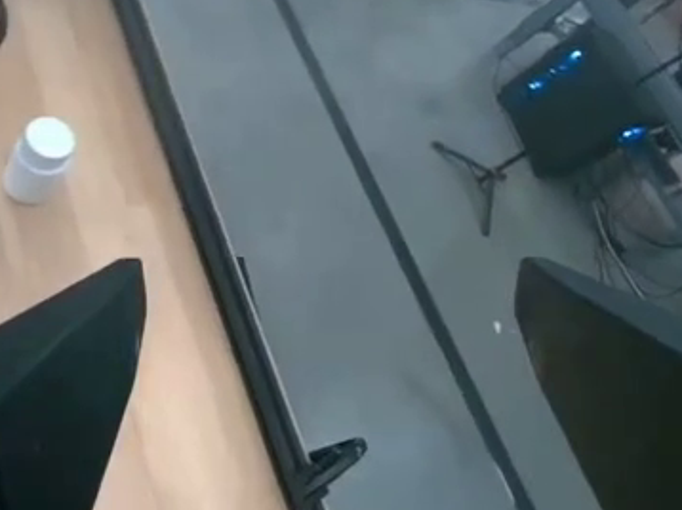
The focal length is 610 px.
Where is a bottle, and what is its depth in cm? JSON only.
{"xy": [39, 162], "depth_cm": 44.8}
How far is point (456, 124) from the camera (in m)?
2.654
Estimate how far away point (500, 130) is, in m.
2.829
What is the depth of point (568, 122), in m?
2.684
